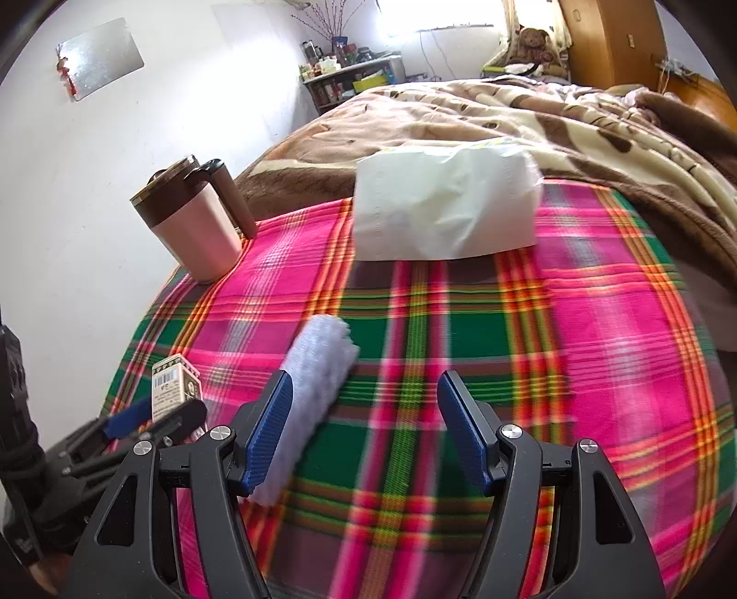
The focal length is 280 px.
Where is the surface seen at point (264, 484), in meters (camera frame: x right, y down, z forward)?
(-0.049, 0.089, 0.116)

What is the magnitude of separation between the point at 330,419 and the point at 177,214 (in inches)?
9.23

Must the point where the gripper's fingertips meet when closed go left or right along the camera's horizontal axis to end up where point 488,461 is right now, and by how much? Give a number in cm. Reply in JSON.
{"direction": "right", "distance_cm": 3.5}

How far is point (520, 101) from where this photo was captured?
1.846 feet

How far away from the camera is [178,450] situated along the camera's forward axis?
0.225 ft

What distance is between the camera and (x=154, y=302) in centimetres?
30.8

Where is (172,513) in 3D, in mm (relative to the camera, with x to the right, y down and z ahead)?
(-57, 62, 53)

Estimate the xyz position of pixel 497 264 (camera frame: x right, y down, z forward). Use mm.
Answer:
(96, -29, 183)

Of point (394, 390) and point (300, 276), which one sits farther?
point (300, 276)

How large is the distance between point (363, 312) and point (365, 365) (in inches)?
1.61

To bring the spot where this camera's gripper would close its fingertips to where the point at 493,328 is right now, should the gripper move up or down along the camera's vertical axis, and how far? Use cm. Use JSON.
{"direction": "up", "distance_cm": 2.3}

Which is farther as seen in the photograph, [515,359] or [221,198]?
[221,198]

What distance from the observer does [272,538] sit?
10.9 cm

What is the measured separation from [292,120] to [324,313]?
201.0cm

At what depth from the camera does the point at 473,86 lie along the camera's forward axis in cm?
74.3

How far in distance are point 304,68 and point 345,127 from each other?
174.5cm

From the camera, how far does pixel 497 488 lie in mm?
61

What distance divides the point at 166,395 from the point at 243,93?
1775 millimetres

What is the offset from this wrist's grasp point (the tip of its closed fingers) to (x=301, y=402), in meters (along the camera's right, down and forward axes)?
(-0.030, 0.010, 0.002)

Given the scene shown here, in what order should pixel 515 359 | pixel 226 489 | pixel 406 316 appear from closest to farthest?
pixel 226 489
pixel 515 359
pixel 406 316

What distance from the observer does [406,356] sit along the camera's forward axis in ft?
0.532

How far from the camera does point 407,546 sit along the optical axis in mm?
94

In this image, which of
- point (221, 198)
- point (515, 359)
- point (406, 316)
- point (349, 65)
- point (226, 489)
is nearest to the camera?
point (226, 489)

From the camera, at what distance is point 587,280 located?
14.9 cm

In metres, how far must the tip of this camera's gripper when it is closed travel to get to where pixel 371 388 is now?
0.029

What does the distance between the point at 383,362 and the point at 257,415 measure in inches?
3.61

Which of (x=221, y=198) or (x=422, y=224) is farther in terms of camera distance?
(x=221, y=198)
